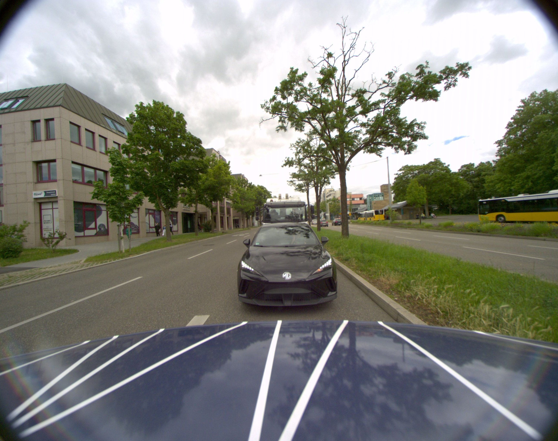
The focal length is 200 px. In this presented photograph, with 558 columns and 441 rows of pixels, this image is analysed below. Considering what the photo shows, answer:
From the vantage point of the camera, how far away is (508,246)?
10.1 meters

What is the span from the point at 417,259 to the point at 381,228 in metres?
24.5

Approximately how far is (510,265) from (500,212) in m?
23.9

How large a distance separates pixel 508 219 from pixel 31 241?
4502 centimetres

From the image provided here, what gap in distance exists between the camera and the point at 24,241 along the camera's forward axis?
1268 cm

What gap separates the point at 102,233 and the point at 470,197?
80.7m

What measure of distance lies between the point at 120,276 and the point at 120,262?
120 inches

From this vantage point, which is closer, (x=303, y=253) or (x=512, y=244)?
(x=303, y=253)

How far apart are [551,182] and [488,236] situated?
17.6 meters

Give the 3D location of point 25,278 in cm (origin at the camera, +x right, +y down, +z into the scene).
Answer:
(-912, 202, 703)

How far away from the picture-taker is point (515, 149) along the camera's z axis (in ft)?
79.4

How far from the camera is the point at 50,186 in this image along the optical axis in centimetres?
1565

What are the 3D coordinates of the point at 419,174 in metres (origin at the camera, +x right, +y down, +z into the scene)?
(33.27, -11.47, 46.67)

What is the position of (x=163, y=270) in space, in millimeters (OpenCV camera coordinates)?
(-4381, 1789, 7393)

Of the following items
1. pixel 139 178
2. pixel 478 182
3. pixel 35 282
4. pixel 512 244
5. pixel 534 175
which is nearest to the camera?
pixel 35 282

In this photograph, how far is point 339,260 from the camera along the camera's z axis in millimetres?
7072

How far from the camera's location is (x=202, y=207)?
33.9 meters

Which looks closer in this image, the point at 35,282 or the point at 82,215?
the point at 35,282

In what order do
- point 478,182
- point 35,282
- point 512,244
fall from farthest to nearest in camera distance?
1. point 478,182
2. point 512,244
3. point 35,282

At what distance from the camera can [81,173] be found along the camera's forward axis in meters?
16.9

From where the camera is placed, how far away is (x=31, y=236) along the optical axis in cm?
1562

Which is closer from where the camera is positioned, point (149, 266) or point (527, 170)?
point (149, 266)

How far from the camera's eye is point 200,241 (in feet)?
56.7
